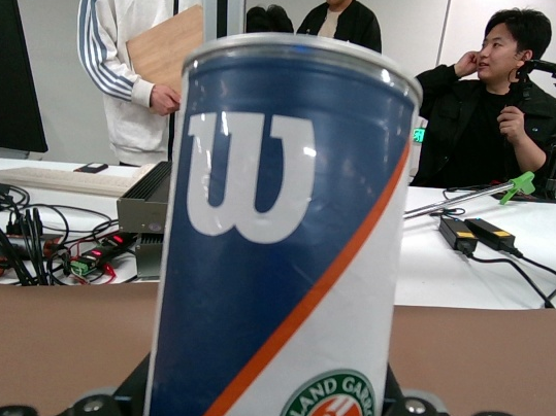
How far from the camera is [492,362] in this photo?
458 mm

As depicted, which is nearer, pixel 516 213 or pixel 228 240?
pixel 228 240

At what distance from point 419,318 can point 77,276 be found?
48.9 centimetres

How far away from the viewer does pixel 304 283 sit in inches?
3.68

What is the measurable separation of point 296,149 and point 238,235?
0.024 metres

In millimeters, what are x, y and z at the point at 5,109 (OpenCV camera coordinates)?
(-478, -172, 723)

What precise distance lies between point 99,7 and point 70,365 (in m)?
1.112

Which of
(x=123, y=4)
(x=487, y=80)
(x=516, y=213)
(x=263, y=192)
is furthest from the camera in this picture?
(x=487, y=80)

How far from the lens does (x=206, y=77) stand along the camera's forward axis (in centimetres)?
10.2

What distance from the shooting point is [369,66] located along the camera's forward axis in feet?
0.318

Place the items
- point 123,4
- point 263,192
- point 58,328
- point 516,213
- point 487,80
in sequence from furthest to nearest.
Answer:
point 487,80 > point 123,4 > point 516,213 > point 58,328 > point 263,192

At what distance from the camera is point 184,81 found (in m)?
0.113

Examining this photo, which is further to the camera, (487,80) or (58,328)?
(487,80)

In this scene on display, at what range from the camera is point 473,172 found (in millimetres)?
1336

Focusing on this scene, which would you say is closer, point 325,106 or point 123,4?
point 325,106

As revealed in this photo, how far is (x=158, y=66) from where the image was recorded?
1.203 metres

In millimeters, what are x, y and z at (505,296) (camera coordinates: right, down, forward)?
(367, 142, 621)

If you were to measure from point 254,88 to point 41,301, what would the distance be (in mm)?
546

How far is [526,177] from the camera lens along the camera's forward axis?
1.019 m

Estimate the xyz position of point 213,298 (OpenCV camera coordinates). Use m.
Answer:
(-0.016, 0.022, 0.096)

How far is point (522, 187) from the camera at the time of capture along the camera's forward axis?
1.044m

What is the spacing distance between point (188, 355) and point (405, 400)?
2.55 inches

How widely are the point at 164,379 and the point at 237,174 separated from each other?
56 millimetres
